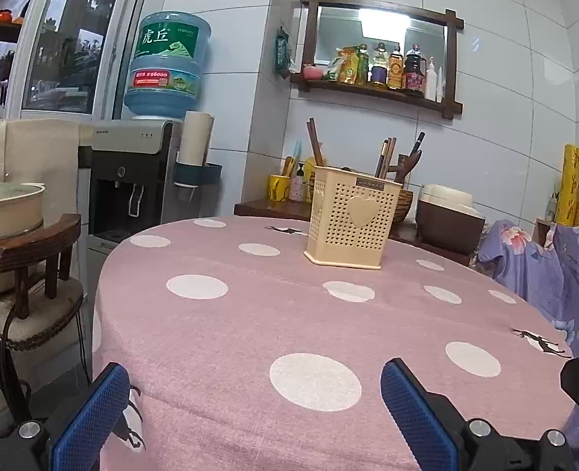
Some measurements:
(1) Range to the surface at x=162, y=43, in millimetres?
Solution: I'd estimate 815 mm.
(2) How far away from the viewer does the surface at x=348, y=130 sit, in millimetres?
Solution: It's about 1346 mm away.
(3) how much behind the surface at x=254, y=435 is the surface at x=507, y=364
(in millimetres)
Solution: 115 mm, approximately.
(4) Guess how far the surface at x=476, y=66 is from the lens. (in millimetres)
Solution: The camera is 1122 mm from the surface at x=476, y=66.
(5) Based on this photo, what's the distance between the surface at x=470, y=61 and the surface at x=348, y=130, in millimetres?
Solution: The distance is about 722 mm.
